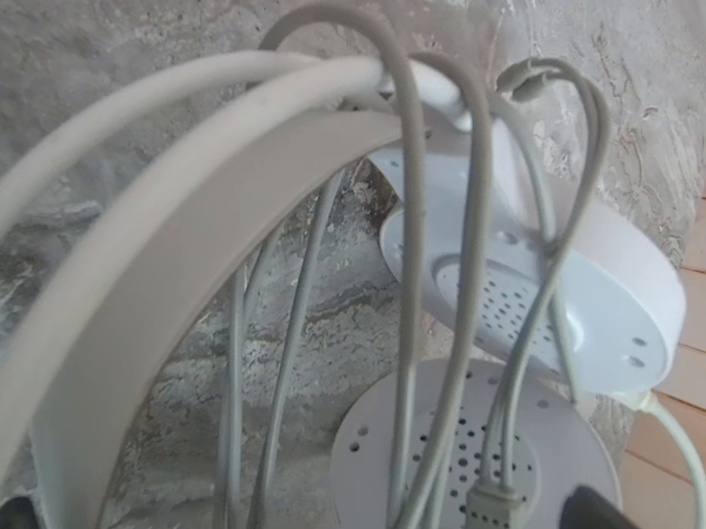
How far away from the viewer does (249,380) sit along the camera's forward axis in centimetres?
19.0

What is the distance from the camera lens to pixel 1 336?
0.417ft

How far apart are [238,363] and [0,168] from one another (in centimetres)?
9.1

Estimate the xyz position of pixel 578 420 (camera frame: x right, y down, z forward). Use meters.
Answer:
(0.073, 0.047, 0.190)

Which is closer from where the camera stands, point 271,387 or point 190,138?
point 190,138

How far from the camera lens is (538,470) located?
0.591ft

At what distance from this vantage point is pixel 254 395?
0.634 ft

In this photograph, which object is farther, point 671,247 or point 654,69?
point 671,247

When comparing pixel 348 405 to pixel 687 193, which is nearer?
pixel 348 405

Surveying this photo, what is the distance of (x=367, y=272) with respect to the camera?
0.219 meters

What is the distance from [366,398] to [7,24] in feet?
0.598

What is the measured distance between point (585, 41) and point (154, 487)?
289 mm

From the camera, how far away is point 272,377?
0.197 m

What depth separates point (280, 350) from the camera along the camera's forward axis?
197 mm

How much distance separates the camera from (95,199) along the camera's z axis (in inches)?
5.29

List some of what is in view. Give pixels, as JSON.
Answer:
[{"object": "headband", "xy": [131, 305]}]

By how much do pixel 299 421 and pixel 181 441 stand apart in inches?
2.05

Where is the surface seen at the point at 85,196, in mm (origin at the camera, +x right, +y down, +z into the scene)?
(-71, -17, 132)
